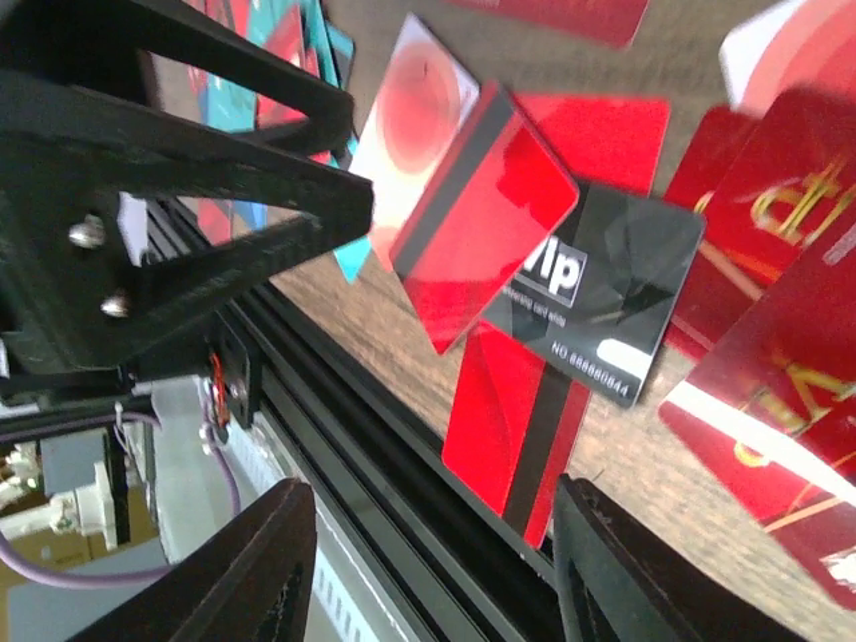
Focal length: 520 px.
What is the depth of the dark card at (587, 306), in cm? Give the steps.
True span ~ 5.4 cm
Edges: (555, 366), (647, 199)
Span in pixels = sqrt((647 - 555)**2 + (366 - 199)**2) = 191 px
Distance from the camera = focal length * true span / span in pixels = 520 * 5.4 / 191 = 14.7 cm
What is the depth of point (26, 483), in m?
1.12
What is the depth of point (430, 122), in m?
0.19
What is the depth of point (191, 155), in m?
0.10
